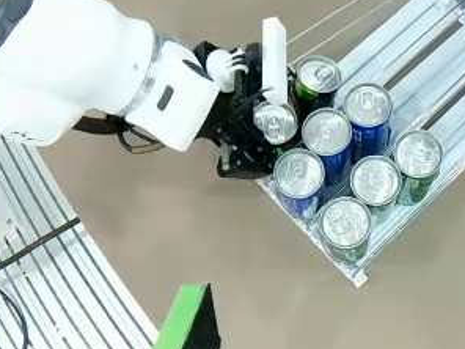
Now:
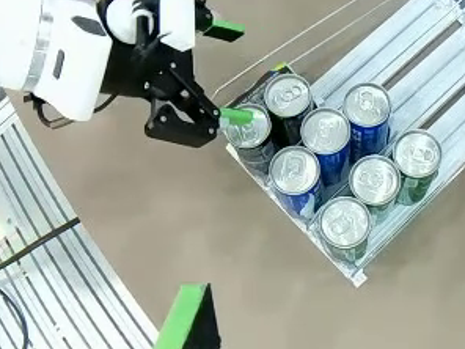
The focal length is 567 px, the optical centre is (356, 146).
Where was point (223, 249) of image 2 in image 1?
[224, 249]
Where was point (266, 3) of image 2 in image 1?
[266, 4]
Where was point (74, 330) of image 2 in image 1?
[74, 331]
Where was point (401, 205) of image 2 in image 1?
[402, 205]
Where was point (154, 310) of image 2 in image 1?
[154, 310]
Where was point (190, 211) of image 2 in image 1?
[191, 211]
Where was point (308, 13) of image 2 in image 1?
[309, 13]
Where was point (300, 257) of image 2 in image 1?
[301, 257]
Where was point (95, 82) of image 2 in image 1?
moved
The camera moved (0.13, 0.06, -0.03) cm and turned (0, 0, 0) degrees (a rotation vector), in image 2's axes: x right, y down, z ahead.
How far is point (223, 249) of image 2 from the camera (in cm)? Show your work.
Match in image 1: (224, 249)
Lens distortion: small
With the camera's turn undone = (224, 249) rotated by (0, 0, 0) degrees = (224, 249)
Parallax in x = 224 − 223 = 1 px, too small to triangulate
Depth by eye ≈ 68.7 cm
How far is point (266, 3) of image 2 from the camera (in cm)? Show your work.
Match in image 1: (266, 4)
Lens distortion: too large to triangulate
Depth by eye ≈ 80.0 cm
